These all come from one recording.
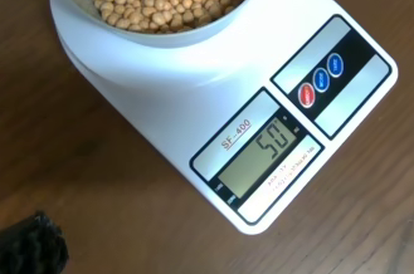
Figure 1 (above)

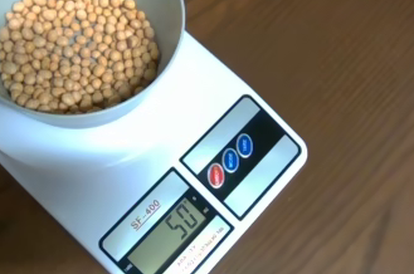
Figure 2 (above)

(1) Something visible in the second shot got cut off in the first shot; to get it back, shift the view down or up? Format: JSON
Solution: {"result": "up"}
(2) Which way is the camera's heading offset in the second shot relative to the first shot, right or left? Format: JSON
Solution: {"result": "right"}
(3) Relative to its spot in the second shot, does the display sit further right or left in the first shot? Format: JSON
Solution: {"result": "right"}
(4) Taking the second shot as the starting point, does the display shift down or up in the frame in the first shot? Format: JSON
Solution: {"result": "up"}
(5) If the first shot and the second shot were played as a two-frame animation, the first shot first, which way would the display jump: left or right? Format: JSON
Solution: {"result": "left"}
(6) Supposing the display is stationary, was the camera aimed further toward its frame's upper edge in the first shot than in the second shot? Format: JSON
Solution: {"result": "no"}
